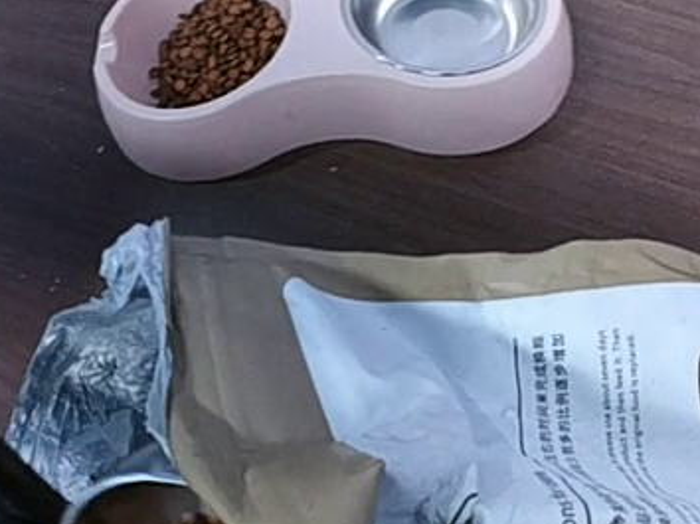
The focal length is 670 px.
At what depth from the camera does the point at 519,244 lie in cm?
36.2

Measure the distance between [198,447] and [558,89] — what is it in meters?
0.337

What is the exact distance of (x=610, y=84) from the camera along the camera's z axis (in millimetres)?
390

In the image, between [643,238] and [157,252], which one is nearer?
[157,252]

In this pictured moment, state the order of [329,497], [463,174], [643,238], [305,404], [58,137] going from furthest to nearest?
[58,137], [463,174], [643,238], [305,404], [329,497]

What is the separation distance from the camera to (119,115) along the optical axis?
378mm

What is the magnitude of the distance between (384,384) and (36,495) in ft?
0.250

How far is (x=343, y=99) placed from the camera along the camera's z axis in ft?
1.212

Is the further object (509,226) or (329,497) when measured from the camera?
(509,226)

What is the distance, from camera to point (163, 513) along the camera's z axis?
122 mm

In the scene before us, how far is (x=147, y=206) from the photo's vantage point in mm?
403

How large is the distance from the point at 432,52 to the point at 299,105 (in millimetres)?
93

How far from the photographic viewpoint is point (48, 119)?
1.450ft

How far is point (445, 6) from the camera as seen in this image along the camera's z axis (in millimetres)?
409

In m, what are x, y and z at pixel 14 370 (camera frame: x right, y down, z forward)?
(-0.207, 0.067, 0.377)

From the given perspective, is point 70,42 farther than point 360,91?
Yes

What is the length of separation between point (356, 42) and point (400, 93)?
0.040 m

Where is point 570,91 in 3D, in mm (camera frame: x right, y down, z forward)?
(136, -105, 391)

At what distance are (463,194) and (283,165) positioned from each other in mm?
109

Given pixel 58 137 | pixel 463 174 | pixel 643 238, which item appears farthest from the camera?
pixel 58 137

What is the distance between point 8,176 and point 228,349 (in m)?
0.376

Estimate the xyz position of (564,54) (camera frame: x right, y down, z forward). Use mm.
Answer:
(127, -122, 370)

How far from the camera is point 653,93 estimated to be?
384 mm
